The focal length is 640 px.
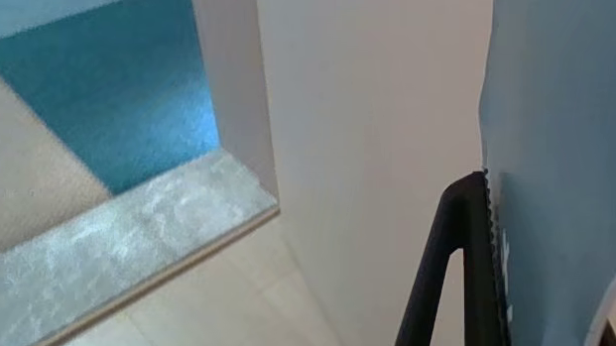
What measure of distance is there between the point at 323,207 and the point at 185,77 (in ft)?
2.895

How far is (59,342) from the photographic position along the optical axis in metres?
1.171

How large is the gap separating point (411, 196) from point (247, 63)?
1.869 feet

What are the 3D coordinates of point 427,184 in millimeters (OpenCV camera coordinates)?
(113, 11, 605)

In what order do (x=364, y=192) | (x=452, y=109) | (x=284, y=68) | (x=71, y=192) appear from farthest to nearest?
(x=71, y=192), (x=284, y=68), (x=364, y=192), (x=452, y=109)

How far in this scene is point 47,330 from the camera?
3.852 ft

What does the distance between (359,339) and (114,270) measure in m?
0.513

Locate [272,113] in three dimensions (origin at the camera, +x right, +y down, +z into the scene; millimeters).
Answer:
(-55, -96, 1102)

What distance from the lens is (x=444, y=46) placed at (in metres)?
0.499

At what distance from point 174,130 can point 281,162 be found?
506mm

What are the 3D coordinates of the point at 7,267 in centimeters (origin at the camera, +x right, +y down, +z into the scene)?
(-53.9, 17.7, 127.9)

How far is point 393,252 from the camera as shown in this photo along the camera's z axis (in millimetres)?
748

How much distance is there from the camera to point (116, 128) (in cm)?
158.9

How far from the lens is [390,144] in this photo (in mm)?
661

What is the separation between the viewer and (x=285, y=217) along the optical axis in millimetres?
1256

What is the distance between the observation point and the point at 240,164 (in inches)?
57.47

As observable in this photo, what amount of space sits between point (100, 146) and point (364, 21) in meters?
1.044

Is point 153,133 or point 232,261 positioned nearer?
point 232,261

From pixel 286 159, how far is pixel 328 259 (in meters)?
0.188

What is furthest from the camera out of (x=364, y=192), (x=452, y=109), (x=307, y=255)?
(x=307, y=255)

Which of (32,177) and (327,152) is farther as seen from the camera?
(32,177)

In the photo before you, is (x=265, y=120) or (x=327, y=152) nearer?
(x=327, y=152)

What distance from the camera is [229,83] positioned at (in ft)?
4.163
